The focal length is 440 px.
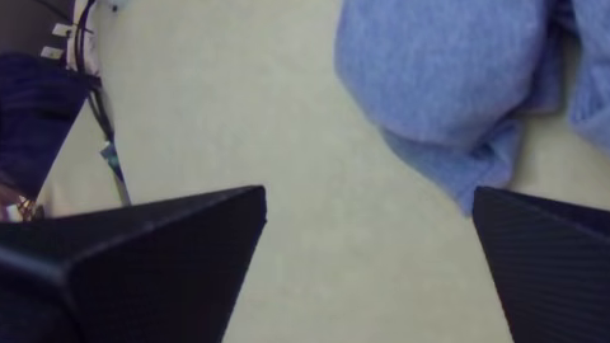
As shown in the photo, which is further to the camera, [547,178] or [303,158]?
[303,158]

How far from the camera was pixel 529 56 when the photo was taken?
0.144 metres

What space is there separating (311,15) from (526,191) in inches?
6.46

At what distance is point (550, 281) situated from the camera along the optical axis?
0.214 ft

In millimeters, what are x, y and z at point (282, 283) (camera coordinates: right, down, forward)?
(-16, 74, 281)

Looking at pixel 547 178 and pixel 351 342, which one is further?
pixel 351 342

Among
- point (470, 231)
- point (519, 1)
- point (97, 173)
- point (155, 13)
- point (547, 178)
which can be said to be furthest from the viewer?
point (97, 173)

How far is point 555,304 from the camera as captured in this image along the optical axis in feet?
0.209

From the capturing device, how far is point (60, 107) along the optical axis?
1003 mm

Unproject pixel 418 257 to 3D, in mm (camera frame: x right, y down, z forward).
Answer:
(58, 47, 223)

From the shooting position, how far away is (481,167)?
0.625 feet

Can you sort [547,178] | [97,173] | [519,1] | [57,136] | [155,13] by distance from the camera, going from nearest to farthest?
[519,1], [547,178], [155,13], [97,173], [57,136]

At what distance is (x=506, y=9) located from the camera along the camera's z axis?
0.141m

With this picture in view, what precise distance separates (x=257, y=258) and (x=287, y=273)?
0.027 metres

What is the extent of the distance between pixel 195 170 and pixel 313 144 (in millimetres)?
116

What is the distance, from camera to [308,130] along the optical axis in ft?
0.864

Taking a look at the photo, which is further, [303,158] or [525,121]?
[303,158]

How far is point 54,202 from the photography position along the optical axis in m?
0.553

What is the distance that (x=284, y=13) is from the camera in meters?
0.274

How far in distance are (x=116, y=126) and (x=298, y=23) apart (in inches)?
9.65

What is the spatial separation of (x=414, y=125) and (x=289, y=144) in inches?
4.29

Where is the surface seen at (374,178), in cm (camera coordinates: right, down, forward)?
(3.7, 0.4, 23.7)
